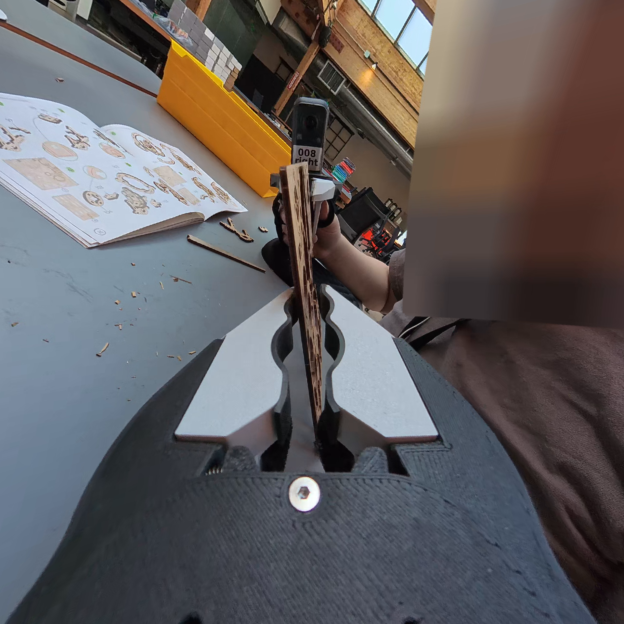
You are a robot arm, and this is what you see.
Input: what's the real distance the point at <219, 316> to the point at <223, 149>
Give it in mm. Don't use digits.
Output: four hundred sixty-eight millimetres
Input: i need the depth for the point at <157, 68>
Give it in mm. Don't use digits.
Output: two thousand two hundred sixty-seven millimetres
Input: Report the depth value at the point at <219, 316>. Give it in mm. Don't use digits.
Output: two hundred sixteen millimetres
